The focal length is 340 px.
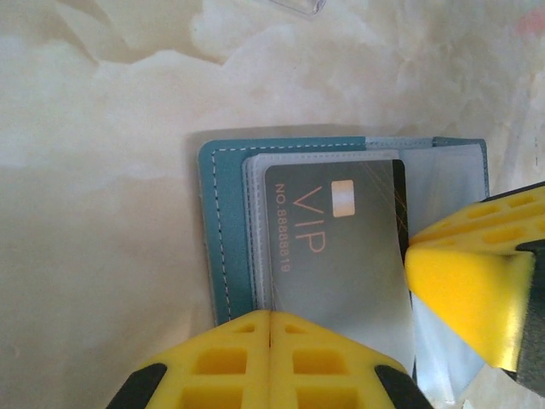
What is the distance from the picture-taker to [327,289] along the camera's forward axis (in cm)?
9.9

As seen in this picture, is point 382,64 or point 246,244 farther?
point 382,64

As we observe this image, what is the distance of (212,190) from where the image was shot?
8.8 cm

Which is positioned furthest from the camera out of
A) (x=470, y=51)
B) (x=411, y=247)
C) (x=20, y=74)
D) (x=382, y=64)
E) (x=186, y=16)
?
(x=470, y=51)

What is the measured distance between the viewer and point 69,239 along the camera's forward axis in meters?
0.07

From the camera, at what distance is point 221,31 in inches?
3.90

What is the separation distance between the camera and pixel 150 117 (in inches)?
3.39

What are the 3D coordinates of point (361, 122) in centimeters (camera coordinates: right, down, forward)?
(3.7, -3.4, 13.2)

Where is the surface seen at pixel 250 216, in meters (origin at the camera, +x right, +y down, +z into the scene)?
(-0.004, 0.002, 0.091)

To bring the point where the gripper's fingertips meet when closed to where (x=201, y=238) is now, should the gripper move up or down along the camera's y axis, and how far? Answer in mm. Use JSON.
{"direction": "up", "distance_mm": 26}

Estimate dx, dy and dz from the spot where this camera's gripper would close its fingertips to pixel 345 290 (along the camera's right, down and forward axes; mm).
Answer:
(23, -9, 9)

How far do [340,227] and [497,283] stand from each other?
0.04 meters

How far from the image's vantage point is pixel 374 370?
0.06 metres

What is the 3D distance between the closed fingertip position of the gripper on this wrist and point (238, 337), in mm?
21

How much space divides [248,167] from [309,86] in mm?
47

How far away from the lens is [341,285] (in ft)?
0.33

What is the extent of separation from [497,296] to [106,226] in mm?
100

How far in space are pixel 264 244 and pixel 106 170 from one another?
0.143 feet

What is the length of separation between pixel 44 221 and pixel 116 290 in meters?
0.02

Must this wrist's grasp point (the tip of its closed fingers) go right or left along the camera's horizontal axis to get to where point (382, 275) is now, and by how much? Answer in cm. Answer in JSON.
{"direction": "right", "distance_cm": 3.8}

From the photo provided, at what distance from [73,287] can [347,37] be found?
0.13 meters

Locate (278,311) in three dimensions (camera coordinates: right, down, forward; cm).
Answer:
(0.3, 2.9, 9.2)

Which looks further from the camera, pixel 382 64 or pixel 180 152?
pixel 382 64

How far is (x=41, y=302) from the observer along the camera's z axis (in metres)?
0.07

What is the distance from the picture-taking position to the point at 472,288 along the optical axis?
92 mm

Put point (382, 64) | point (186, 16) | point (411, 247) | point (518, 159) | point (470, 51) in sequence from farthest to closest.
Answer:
point (518, 159)
point (470, 51)
point (382, 64)
point (411, 247)
point (186, 16)
